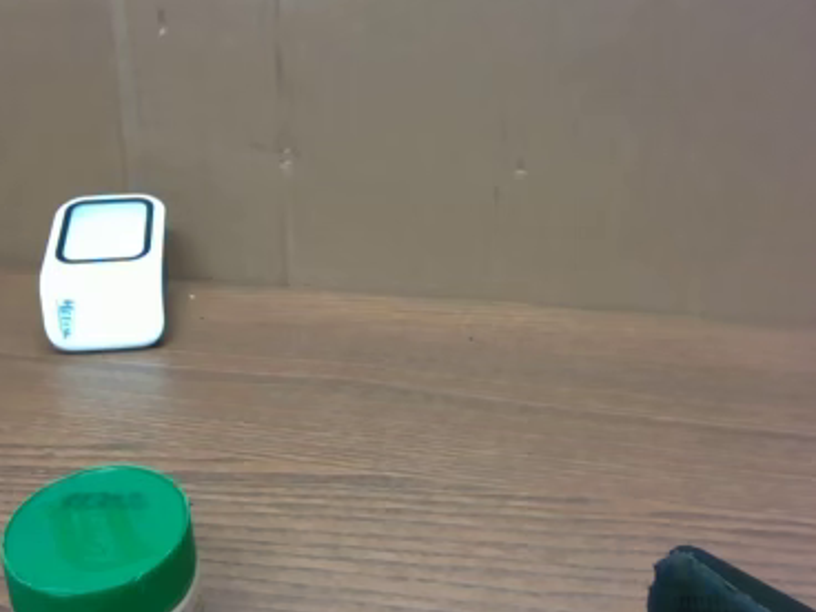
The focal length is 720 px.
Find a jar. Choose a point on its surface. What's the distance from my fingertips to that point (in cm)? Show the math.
Where the fingertips would meet: pixel (307, 580), depth ≈ 9.5 cm
Jar: pixel (100, 542), depth ≈ 24.7 cm
Forward = object depth - fingertip depth = 24.7 - 9.5 = 15.2 cm
Right of the fingertips ≈ -7.1 cm
Down from the fingertips ≈ 4.3 cm
Total distance = √(forward² + right² + down²) = √(15.2² + (-7.1)² + 4.3²) = 17.3 cm
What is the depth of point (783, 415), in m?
0.456
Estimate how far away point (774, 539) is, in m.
0.357
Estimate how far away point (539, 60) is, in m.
0.536
